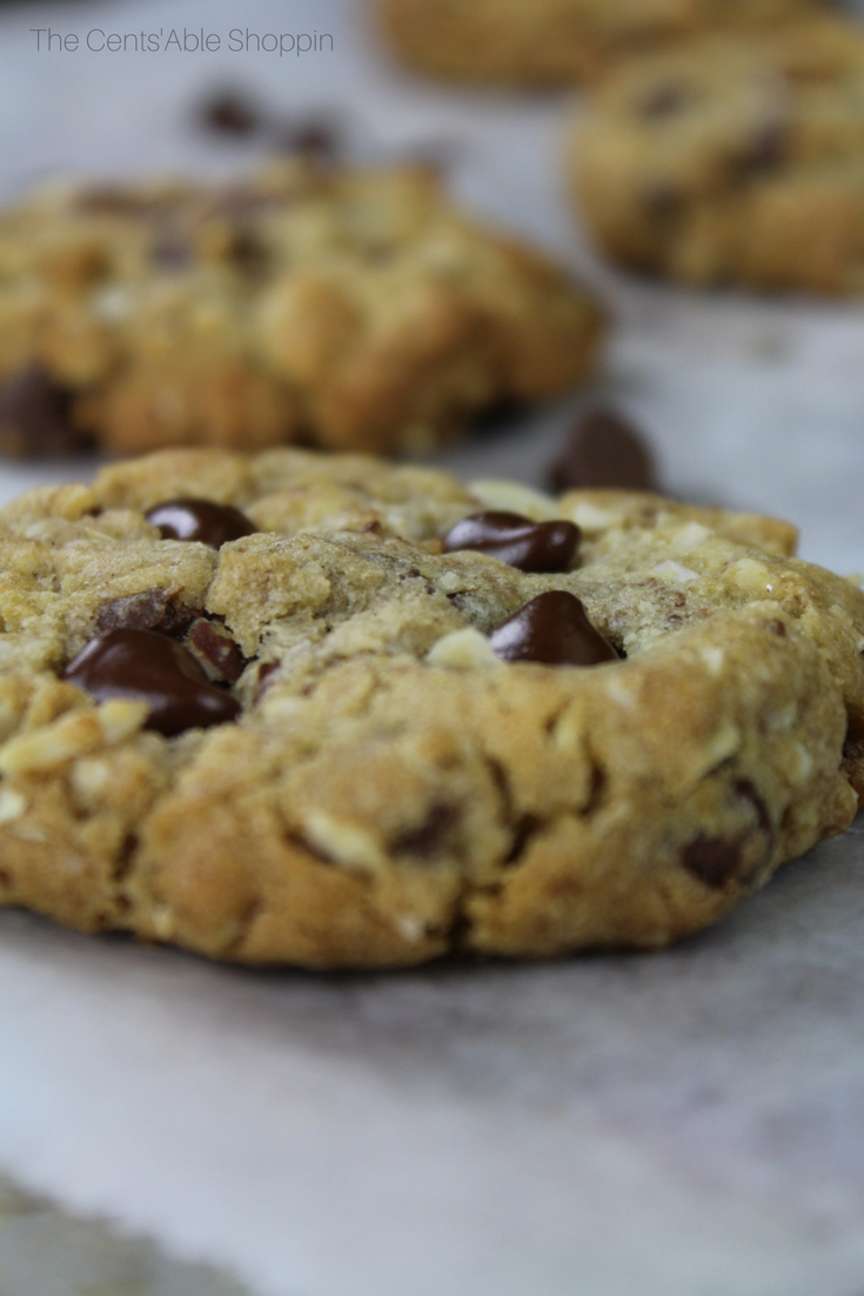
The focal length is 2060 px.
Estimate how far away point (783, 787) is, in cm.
14.2
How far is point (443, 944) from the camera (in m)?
0.135
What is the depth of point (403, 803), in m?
0.131
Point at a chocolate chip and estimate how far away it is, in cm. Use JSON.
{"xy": [152, 679], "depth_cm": 14.0}
